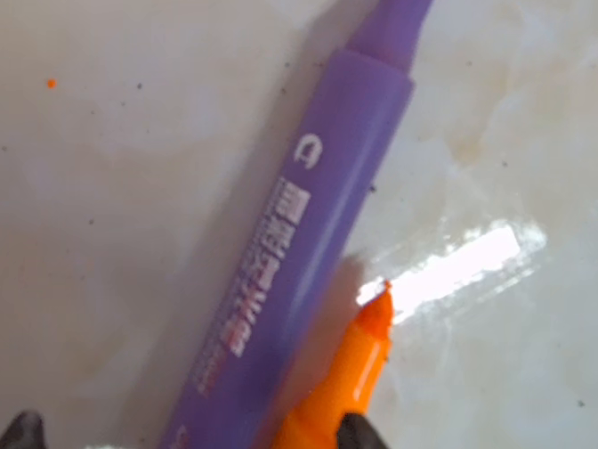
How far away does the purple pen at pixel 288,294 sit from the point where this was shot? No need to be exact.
10 centimeters.
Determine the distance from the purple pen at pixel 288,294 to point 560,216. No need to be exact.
6 centimeters.
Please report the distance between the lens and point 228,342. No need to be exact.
11 centimeters.
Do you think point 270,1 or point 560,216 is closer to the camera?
Point 270,1.
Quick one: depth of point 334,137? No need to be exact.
10 centimeters.
